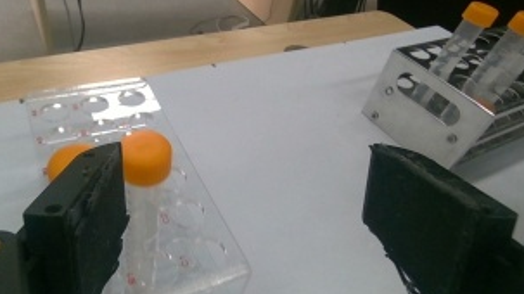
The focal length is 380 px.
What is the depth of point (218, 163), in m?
0.312
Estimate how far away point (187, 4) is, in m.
2.158
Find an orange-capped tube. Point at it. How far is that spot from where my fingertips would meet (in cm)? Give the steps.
Where the fingertips would meet: at (240, 169), depth ≈ 11.2 cm
Orange-capped tube: at (147, 182), depth ≈ 14.2 cm
Ahead = object depth − fingertip depth = 14.2 − 11.2 = 3.0 cm
Right of the fingertips ≈ -3.2 cm
Down from the fingertips ≈ 0.6 cm
Straight-line distance = √(ahead² + right² + down²) = √(3.0² + (-3.2)² + 0.6²) = 4.4 cm
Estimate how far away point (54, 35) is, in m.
1.697
